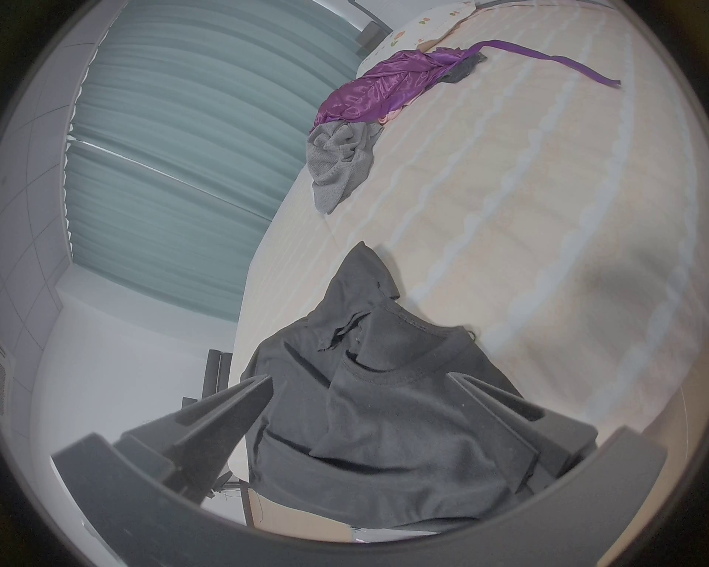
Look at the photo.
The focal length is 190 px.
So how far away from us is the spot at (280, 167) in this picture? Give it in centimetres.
131.4
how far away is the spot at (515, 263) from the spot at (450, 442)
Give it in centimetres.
13.4
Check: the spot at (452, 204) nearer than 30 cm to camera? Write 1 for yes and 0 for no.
1
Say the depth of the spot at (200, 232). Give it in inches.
57.6
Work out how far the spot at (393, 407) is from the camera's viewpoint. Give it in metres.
0.147
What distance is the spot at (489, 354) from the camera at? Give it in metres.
0.110
